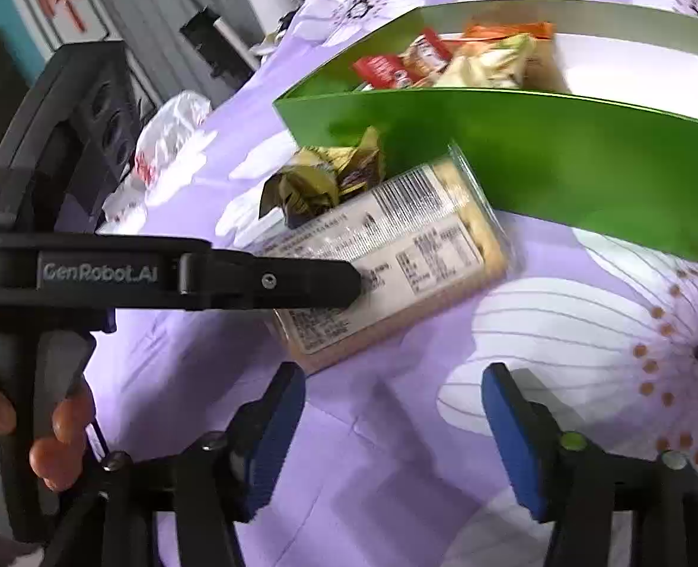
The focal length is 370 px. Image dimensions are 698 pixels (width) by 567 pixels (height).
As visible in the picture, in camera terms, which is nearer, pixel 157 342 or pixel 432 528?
pixel 432 528

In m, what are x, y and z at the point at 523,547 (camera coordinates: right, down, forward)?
(0.051, 0.084, 0.082)

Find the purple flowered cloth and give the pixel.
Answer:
(692, 365)

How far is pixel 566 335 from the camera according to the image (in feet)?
0.395

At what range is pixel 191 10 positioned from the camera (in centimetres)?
122.5

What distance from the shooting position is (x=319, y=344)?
0.150 m

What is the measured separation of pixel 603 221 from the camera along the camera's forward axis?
0.431 ft

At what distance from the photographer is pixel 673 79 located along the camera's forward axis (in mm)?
164

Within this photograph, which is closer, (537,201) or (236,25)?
(537,201)

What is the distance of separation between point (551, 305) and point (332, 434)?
103 millimetres

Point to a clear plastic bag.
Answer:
[171,140]

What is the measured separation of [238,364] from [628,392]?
0.176 meters

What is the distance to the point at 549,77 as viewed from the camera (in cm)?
16.6

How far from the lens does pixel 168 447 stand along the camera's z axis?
6.42 inches

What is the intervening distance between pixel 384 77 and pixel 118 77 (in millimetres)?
152

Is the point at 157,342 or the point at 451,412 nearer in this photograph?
the point at 451,412

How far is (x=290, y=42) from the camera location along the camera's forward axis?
20.25 inches

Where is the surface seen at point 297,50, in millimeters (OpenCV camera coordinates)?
(-97, -383, 512)

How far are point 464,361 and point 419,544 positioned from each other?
0.235 ft
